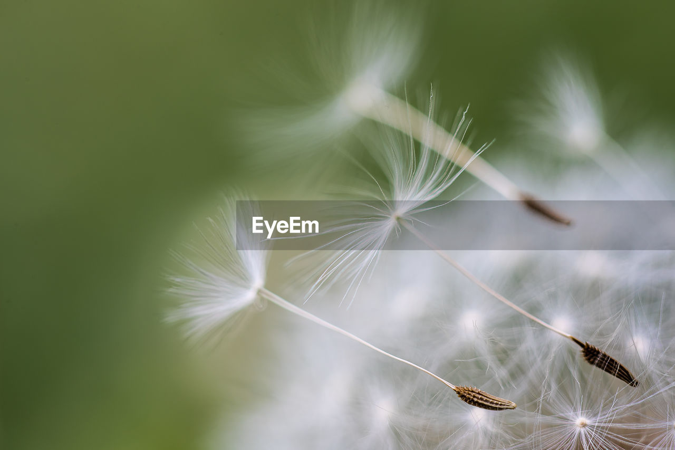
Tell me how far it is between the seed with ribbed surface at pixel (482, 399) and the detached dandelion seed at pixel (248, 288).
1.3 cm.
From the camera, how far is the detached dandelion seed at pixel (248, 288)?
3.4 cm.
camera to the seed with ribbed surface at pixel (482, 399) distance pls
2.9 cm.
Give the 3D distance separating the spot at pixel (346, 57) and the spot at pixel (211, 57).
1.1 cm.
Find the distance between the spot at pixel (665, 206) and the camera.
3.4 cm.
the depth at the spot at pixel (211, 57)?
4.5 cm.
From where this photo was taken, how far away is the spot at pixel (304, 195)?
4.2 cm.
